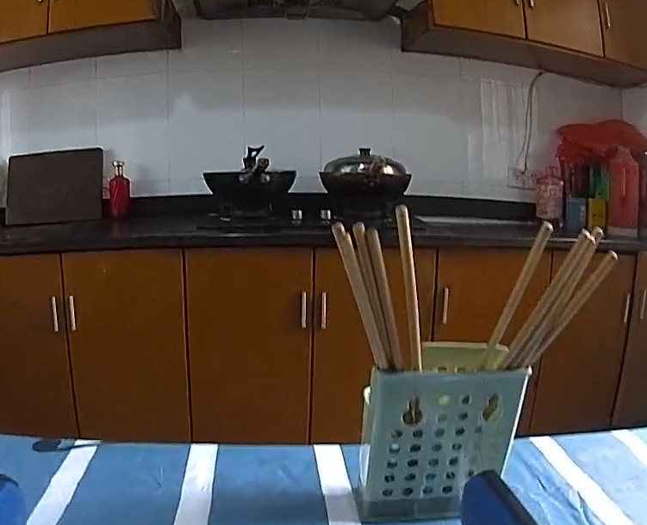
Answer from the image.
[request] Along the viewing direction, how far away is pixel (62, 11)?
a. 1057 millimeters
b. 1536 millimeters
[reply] b
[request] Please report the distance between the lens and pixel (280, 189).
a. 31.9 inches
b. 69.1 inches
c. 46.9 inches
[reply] b
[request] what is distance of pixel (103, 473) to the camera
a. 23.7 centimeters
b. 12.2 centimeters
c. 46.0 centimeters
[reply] c
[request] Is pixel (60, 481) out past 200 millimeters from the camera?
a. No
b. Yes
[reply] b
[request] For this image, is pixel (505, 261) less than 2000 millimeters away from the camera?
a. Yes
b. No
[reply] a
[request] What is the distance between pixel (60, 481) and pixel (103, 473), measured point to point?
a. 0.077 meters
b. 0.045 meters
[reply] b
